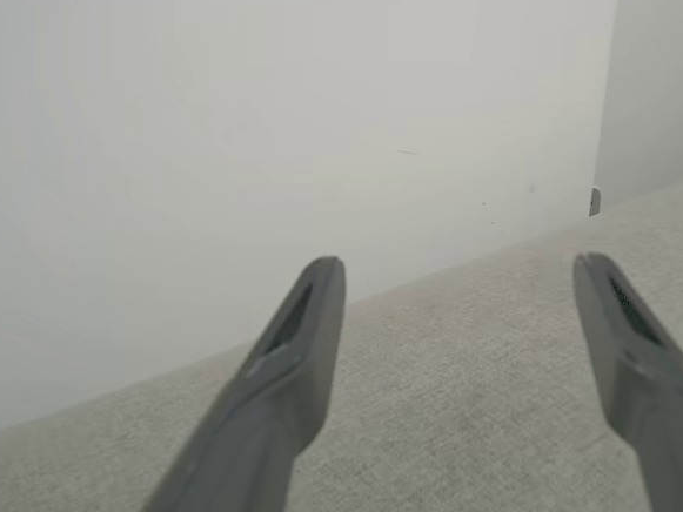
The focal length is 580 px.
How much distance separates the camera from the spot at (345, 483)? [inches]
8.0in or so.

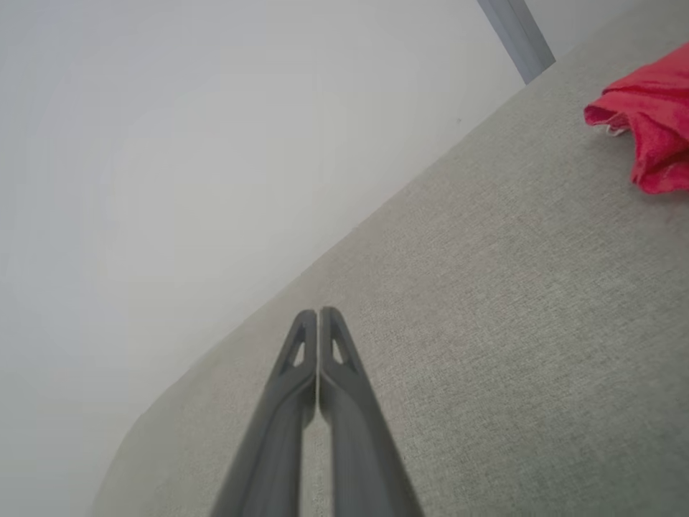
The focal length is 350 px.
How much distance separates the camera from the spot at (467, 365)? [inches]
8.7in or so.

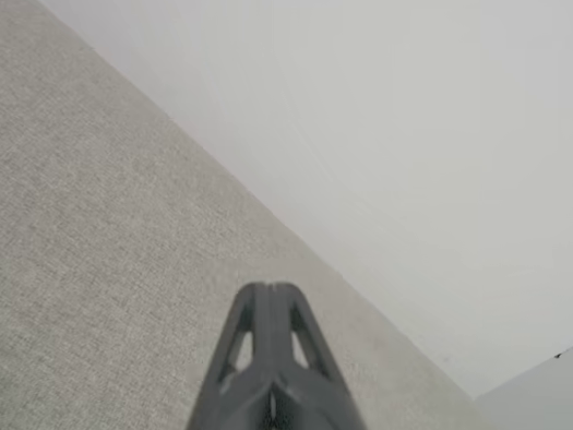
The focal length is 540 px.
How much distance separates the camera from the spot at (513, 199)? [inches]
28.0in or so.

